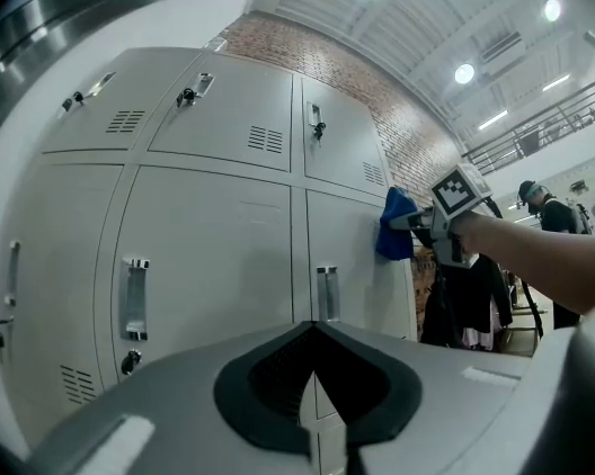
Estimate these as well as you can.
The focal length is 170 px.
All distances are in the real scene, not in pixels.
As the crow flies, the spot at column 417, row 124 to the spot at column 450, row 196 is 138.8in.
As the crow flies, the spot at column 349, row 235 to the spot at column 396, row 122 is 105.3in.
As the crow flies, the spot at column 336, row 122 to the spot at column 259, row 239 is 16.2in.
